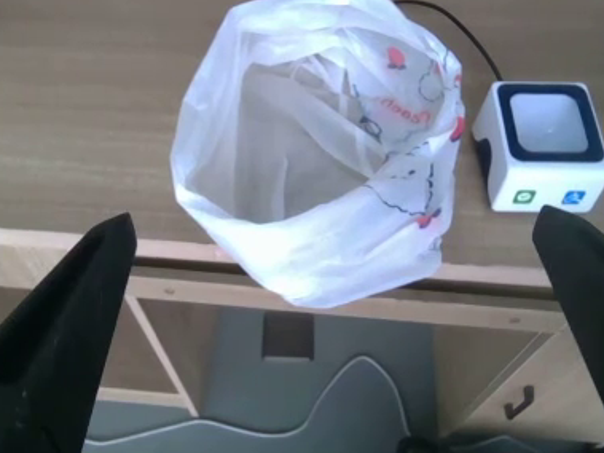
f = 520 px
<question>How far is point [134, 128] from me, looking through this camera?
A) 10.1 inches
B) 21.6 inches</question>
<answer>B</answer>
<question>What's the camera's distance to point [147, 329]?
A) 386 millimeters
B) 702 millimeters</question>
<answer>B</answer>
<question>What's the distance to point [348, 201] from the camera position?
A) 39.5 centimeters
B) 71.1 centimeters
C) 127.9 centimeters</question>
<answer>A</answer>
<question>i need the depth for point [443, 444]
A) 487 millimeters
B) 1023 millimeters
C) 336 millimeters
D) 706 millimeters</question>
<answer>B</answer>
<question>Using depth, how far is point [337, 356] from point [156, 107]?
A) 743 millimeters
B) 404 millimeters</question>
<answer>A</answer>
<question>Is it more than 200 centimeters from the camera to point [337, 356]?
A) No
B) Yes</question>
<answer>A</answer>
